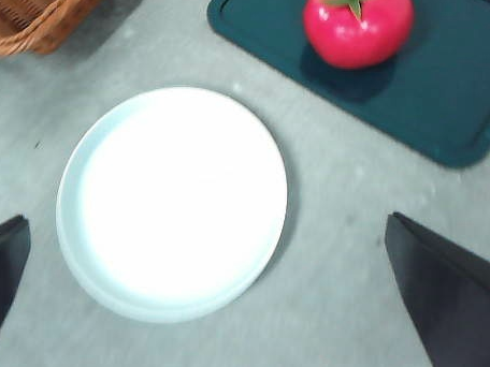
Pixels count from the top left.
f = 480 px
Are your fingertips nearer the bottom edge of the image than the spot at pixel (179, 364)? Nope.
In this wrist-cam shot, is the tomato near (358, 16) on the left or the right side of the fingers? Right.
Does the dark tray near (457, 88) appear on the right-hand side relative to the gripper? Yep.
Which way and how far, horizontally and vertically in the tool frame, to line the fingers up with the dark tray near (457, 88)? Right by 0.202 m, down by 0.052 m.
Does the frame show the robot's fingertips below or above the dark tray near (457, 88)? Below.
